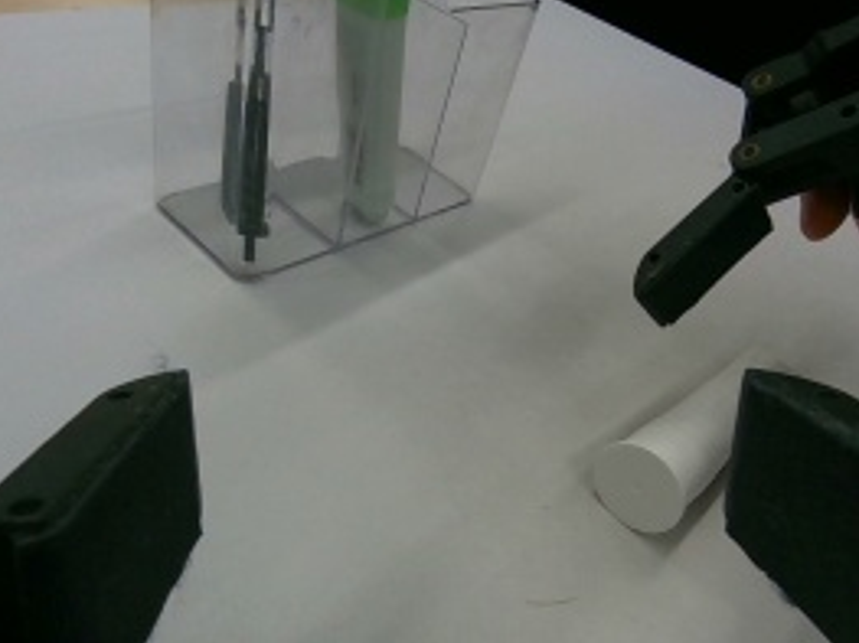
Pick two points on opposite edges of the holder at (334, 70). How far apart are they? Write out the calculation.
True size ≈ 13.1 cm
Edge pixels: (155, 124), (498, 124)
Size in pixels = 498 − 155 = 343 px
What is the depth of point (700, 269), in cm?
19.1
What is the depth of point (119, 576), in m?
0.08
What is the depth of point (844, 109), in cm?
17.3
